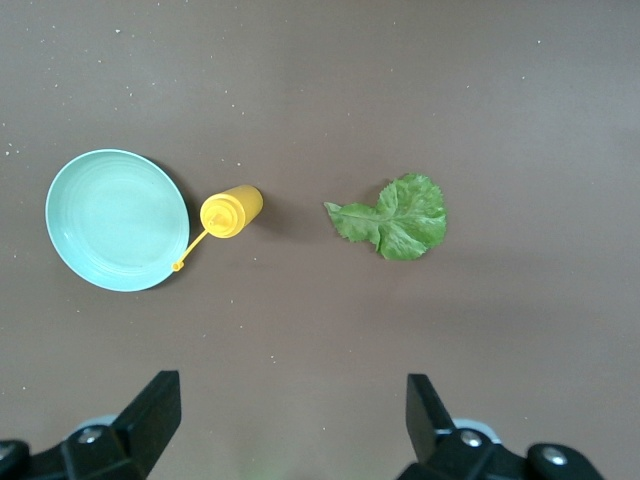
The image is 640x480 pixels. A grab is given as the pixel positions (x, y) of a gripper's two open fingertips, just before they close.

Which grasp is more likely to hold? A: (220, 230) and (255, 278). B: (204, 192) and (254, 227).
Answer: B

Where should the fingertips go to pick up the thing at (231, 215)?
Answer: [[210, 186], [244, 239]]

